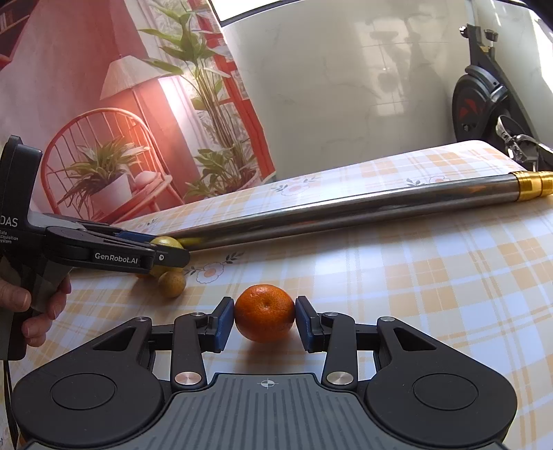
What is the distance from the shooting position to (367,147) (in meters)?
1.193

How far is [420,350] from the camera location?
67 mm

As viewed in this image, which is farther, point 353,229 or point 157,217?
point 157,217

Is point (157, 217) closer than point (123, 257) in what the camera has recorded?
No

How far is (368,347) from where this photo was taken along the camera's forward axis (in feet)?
0.278

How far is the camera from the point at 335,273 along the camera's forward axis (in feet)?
0.647

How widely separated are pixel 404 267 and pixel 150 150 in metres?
0.843

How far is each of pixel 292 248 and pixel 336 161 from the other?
3.832 feet

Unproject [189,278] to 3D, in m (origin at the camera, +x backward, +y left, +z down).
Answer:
(-0.262, 0.079, 0.037)

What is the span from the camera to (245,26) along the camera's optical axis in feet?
2.975

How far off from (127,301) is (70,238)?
0.508 ft

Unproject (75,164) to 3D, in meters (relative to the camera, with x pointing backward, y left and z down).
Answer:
(-0.598, 0.572, -0.236)

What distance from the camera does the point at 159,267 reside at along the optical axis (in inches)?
9.65

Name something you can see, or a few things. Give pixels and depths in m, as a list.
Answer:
- counter (432,277): 0.157 m
- long metal pole (346,211): 0.222 m
- small brownish-yellow fruit (172,284): 0.234 m

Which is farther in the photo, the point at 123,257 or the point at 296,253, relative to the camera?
the point at 296,253

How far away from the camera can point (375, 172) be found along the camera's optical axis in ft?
1.006

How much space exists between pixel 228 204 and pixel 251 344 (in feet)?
0.816

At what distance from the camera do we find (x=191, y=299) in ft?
0.766
